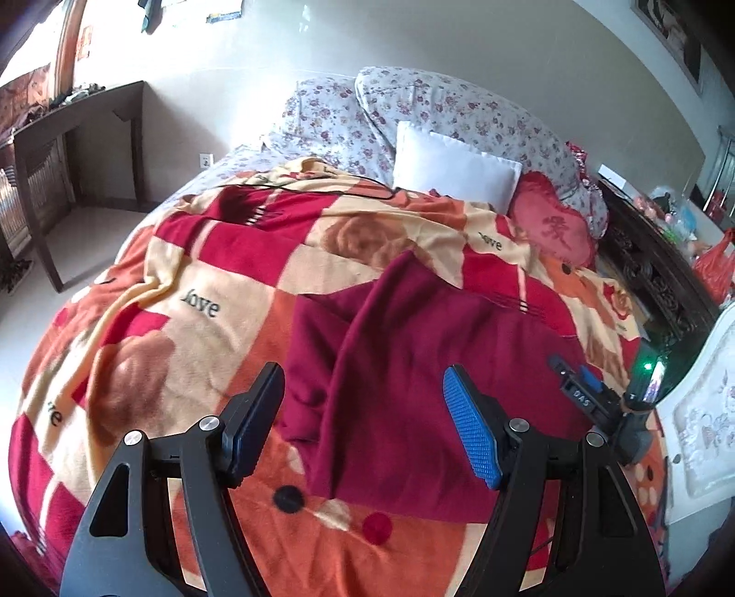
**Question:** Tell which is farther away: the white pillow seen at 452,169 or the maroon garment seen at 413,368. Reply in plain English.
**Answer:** I'd go with the white pillow.

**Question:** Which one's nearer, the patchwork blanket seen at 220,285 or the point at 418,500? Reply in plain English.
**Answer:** The point at 418,500 sits closer.

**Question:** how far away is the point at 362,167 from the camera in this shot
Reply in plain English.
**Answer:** It's about 77.1 centimeters away.

